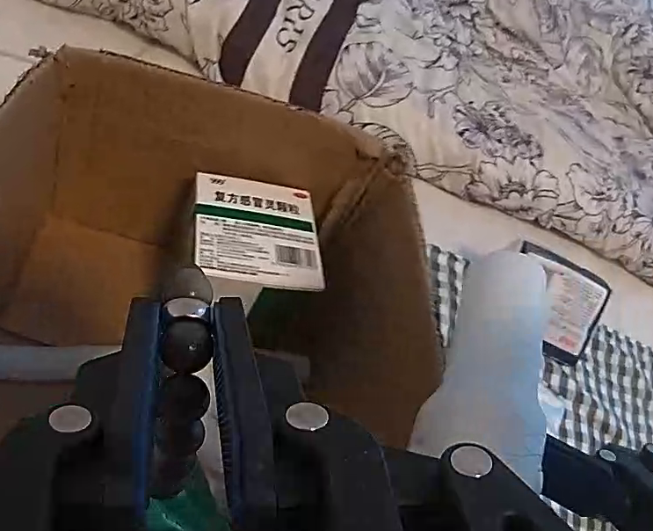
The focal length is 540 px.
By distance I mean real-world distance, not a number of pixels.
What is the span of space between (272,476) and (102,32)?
2.004ft

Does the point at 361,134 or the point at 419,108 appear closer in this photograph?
the point at 361,134

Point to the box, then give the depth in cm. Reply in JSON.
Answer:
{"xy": [113, 137], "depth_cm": 30.7}

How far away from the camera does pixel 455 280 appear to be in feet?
1.623

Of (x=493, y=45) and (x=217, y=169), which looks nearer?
(x=217, y=169)

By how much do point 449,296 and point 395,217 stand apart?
0.194m

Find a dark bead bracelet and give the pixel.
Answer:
[183, 346]

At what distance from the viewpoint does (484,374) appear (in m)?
0.163

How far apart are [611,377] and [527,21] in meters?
0.535

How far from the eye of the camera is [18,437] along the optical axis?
70 mm

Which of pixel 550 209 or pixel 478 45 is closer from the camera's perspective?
pixel 550 209

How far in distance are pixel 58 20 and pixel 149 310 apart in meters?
0.581

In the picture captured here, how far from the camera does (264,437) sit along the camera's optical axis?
81 mm

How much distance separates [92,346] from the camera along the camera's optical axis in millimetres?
308

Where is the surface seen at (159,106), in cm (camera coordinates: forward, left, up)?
(29.4, 9.6, 9.2)

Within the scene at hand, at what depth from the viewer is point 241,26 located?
52.8cm

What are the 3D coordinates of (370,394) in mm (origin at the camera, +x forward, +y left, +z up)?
(281, -25, -68)

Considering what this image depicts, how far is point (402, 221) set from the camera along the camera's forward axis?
30.0 cm

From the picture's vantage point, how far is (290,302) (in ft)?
1.044
